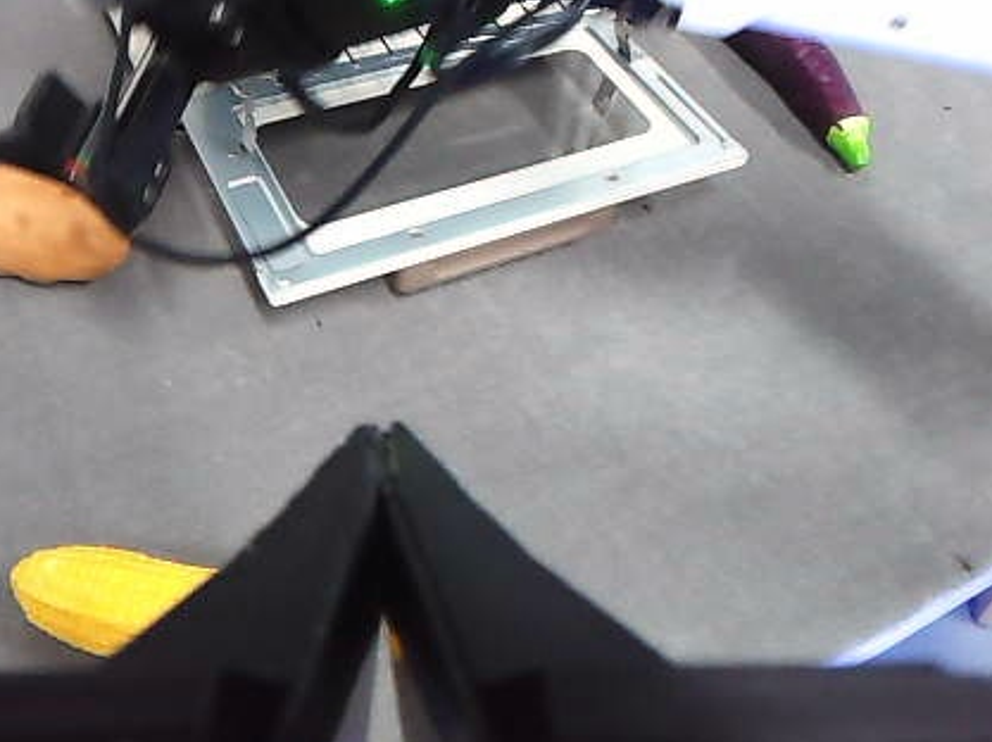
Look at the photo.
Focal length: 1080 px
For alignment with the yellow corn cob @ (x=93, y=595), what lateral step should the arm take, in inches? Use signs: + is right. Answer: -4.5
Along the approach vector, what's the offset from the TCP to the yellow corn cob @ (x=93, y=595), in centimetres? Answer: 24.8
